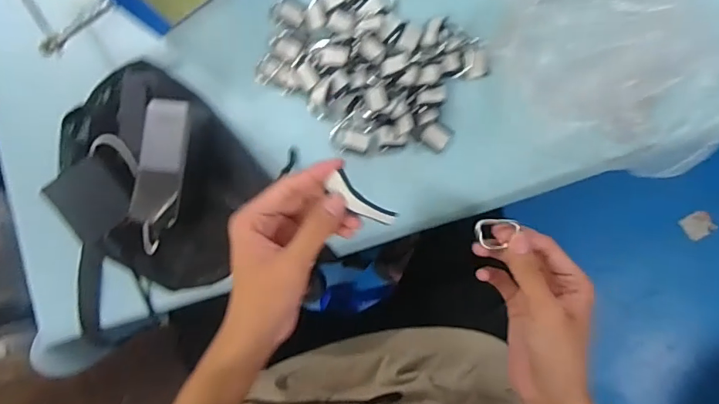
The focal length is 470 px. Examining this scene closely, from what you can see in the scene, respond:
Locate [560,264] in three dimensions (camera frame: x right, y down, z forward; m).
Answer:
(0.163, 0.050, 0.382)

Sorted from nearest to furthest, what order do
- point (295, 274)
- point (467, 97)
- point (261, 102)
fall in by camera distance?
point (295, 274) < point (467, 97) < point (261, 102)

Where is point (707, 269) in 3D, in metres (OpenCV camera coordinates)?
(1.039, 0.202, 1.405)

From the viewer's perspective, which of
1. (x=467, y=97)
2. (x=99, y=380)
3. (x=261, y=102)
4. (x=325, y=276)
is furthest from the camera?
(x=325, y=276)

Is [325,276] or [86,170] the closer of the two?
[86,170]

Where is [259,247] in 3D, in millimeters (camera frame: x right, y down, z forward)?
(-74, 34, 347)

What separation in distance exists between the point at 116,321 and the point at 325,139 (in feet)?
1.07

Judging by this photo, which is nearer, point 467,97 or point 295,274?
point 295,274

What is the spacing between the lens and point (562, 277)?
380mm

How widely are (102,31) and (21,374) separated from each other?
48.9 cm

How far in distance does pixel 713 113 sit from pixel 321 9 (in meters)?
0.39

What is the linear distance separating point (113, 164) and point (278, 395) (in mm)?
337

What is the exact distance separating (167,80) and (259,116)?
11.6cm

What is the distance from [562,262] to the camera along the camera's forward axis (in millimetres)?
381

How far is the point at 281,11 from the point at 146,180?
237mm

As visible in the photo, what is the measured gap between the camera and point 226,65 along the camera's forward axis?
552mm

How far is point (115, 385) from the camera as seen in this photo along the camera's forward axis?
77.0 cm

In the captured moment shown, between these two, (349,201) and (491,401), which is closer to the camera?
(349,201)

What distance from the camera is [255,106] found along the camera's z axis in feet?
1.76

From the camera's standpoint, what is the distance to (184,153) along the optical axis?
492 mm

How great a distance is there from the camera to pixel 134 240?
517mm

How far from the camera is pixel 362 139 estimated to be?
1.641 feet

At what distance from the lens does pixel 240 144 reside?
523 mm
